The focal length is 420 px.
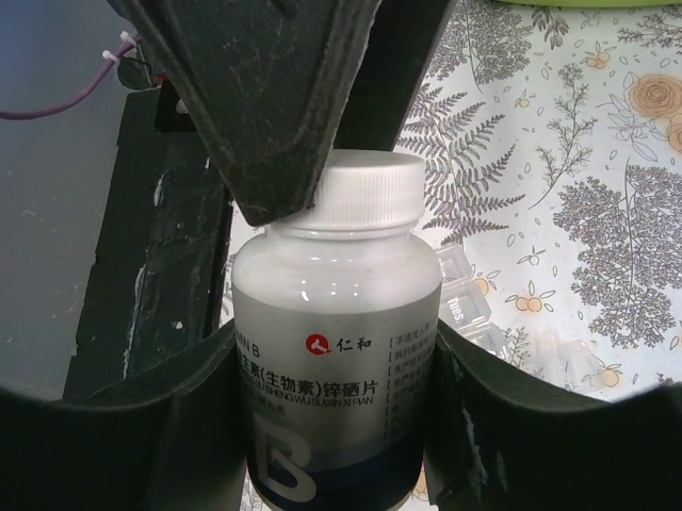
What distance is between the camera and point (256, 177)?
7.4 cm

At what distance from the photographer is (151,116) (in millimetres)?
415

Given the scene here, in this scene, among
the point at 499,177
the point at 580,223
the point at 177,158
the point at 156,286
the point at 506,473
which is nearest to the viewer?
the point at 506,473

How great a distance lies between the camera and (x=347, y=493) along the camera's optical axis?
0.312ft

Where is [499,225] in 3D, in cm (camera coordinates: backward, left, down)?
(-30.2, -11.4, -2.5)

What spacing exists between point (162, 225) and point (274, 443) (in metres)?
0.318

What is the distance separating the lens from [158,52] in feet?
0.219

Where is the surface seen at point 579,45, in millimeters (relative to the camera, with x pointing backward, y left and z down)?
(-335, -192, -174)

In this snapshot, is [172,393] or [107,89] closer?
[172,393]

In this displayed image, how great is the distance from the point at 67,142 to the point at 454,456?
1.602ft

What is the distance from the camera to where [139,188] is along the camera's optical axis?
0.389 meters

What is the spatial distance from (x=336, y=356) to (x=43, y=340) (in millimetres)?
380

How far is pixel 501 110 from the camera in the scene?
1.087ft

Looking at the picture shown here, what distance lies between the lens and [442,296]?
0.894ft

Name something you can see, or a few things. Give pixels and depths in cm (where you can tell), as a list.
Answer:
- white pill bottle (336, 298): 8.1 cm
- clear pill-box strip (469, 309)

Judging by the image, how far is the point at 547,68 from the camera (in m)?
0.334

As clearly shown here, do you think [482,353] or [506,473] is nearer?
[506,473]

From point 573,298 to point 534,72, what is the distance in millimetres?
187
